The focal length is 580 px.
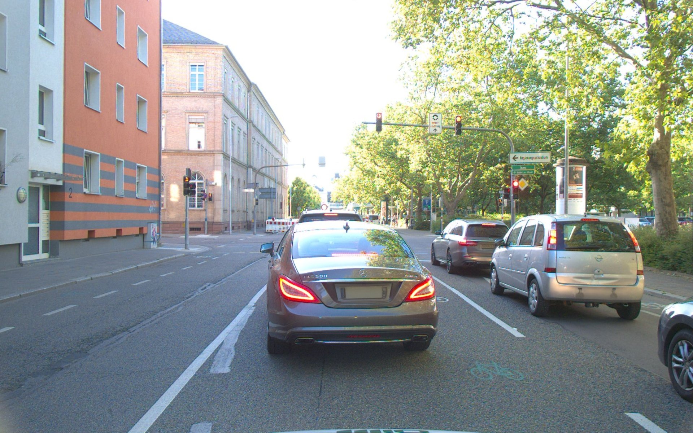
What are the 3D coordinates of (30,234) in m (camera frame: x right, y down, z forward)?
(-8.74, 0.57, 15.86)

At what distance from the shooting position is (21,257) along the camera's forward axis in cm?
1563

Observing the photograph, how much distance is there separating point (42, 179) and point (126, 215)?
256 inches

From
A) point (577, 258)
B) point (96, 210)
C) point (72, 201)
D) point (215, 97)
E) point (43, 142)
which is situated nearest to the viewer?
point (577, 258)

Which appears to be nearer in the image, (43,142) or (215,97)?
(43,142)

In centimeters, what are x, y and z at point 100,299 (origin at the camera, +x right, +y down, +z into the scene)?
(-473, 155, 1097)

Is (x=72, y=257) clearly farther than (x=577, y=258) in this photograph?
Yes

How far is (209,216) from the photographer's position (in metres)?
44.2

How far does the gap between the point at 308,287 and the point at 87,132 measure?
16.4 m

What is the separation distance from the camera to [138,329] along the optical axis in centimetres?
815

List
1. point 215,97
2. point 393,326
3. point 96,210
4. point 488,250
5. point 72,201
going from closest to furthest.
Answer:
point 393,326
point 488,250
point 72,201
point 96,210
point 215,97

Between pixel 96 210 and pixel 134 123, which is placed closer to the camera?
pixel 96 210

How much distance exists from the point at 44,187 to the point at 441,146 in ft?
136

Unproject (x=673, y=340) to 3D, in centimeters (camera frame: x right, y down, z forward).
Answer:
(295, 111, 536)

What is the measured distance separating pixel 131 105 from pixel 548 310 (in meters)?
19.4

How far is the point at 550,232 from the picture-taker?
363 inches

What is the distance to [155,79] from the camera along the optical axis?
26.5 meters

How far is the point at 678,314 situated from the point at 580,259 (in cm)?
364

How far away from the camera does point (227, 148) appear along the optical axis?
46.7 meters

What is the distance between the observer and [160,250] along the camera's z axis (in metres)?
24.5

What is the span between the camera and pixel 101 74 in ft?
67.1

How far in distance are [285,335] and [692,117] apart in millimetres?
19318

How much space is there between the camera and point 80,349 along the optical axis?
6896mm
